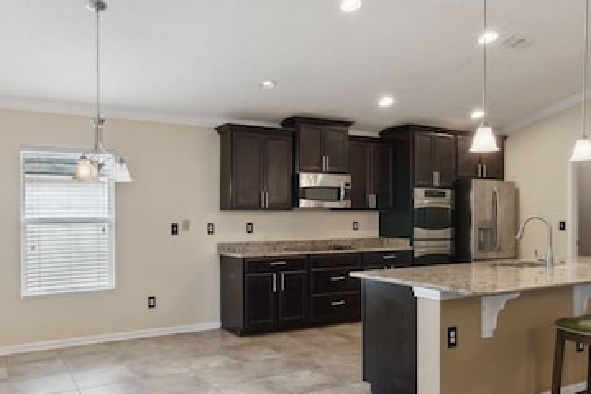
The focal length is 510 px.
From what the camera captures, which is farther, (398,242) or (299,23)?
(398,242)

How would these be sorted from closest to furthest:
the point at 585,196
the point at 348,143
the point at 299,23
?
the point at 299,23 < the point at 348,143 < the point at 585,196

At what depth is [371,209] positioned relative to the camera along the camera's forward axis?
6622mm

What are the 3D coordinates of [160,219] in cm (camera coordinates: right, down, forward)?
(-145, 24, 533)

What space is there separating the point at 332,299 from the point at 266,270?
37.4 inches

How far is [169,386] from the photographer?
377 centimetres

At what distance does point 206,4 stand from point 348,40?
1.30 meters

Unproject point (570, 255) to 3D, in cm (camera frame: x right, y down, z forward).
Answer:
(330, 71, 642)

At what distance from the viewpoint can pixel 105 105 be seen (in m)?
4.94

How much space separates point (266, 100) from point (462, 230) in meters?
3.18

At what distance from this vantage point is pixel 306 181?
5.92m

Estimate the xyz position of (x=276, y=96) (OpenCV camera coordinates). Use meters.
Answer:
(-0.21, -1.02, 5.17)

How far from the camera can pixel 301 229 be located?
6309mm

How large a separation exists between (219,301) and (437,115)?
346cm

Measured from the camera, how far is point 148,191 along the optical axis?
5.26 m

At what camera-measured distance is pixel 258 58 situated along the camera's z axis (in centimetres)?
431

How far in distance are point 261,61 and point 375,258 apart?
288 centimetres

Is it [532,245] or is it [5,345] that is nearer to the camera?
[5,345]

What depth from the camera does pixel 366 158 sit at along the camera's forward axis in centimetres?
657

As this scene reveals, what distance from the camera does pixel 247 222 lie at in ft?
19.3

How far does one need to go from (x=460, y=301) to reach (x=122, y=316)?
11.4ft

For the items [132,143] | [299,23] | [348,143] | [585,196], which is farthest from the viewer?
[585,196]

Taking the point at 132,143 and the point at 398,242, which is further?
the point at 398,242
